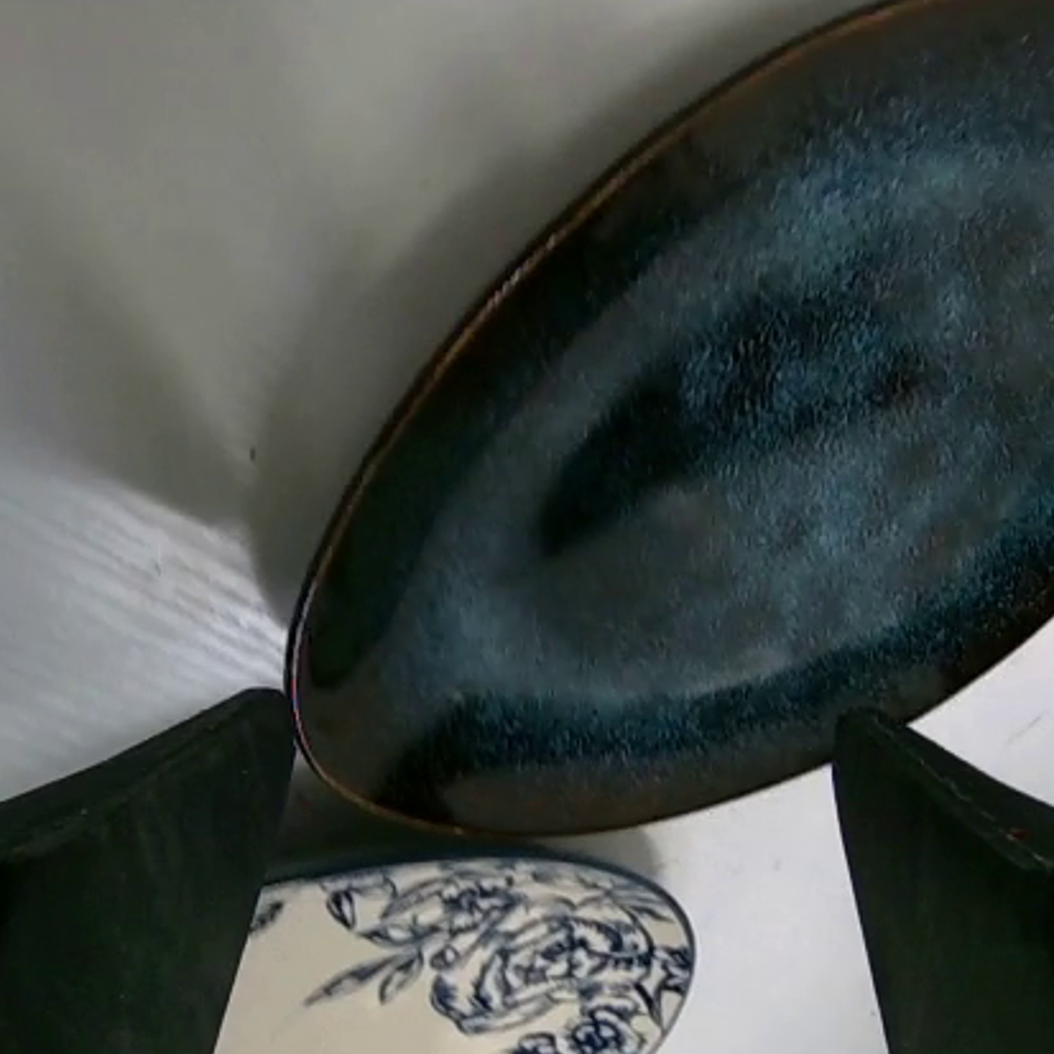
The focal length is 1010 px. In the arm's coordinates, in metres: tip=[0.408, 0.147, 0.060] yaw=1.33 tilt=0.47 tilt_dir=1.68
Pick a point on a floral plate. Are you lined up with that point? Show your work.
Floral plate: pixel (470, 1006)
Where the gripper would land: (481, 589)
Gap right in the picture: about -0.012 m
Gap up in the picture: about -0.149 m
Picture right, in the arm's axes = (cos(yaw), sin(yaw)) = (cos(1.33), sin(1.33)) = (0.238, 0.971)
Picture up, in the arm's axes = (-sin(yaw), cos(yaw)) = (-0.971, 0.238)
Move = gap right * picture right + gap up * picture up = -0.012 * (0.238, 0.971) + (-0.149) * (-0.971, 0.238) = (0.142, -0.047) m
Target = tip + move = (0.408, 0.147) + (0.142, -0.047) = (0.550, 0.100) m
Distance to move = sqrt(0.142^2 + (-0.047)^2) = 0.150 m
Lined up (within 0.02 m)? 0.150 >= 0.02, so no
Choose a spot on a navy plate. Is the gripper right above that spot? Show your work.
Navy plate: pixel (802, 394)
Where the gripper would land: (481, 589)
Gap right in the picture: about 0.061 m
Gap up in the picture: about 0.023 m
Picture right, in the arm's axes = (cos(yaw), sin(yaw)) = (cos(1.33), sin(1.33)) = (0.238, 0.971)
Picture up, in the arm's axes = (-sin(yaw), cos(yaw)) = (-0.971, 0.238)
Move = gap right * picture right + gap up * picture up = 0.061 * (0.238, 0.971) + 0.023 * (-0.971, 0.238) = (-0.008, 0.065) m
Target = tip + move = (0.408, 0.147) + (-0.008, 0.065) = (0.400, 0.212) m
Distance to move = sqrt((-0.008)^2 + 0.065^2) = 0.065 m
Lined up (within 0.02 m)? 0.065 >= 0.02, so no
